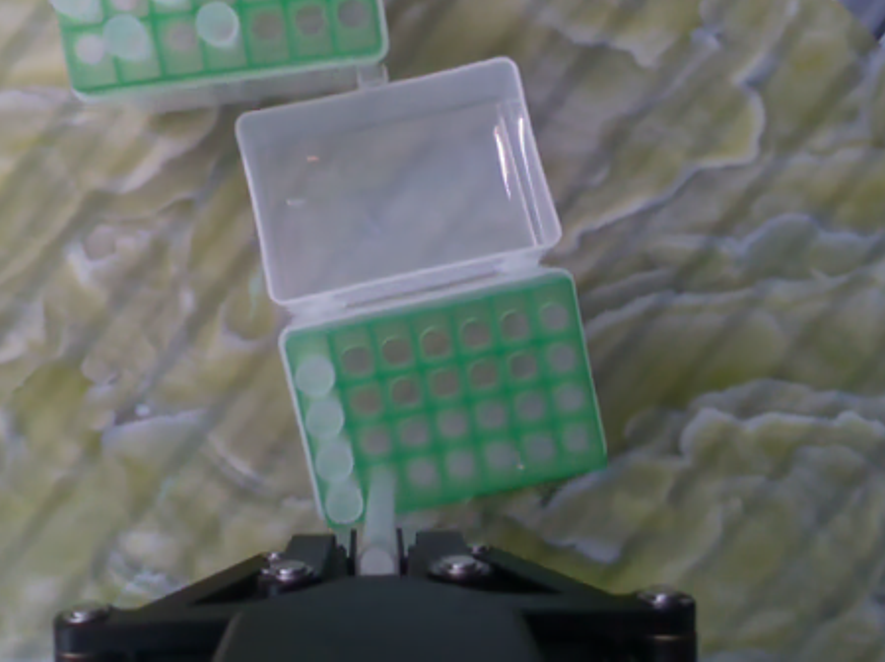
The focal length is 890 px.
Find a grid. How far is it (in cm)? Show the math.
Position in the image: (174, 18)
Opposite edges: (60, 23), (383, 23)
Span in pixels = 383 - 60 = 323 px
True span ≈ 12.1 cm
Distance = focal length × true span / span in pixels = 890 × 12.1 / 323 = 33.3 cm
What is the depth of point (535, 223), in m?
0.402
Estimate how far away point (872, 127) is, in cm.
49.6
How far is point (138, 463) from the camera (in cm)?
49.8
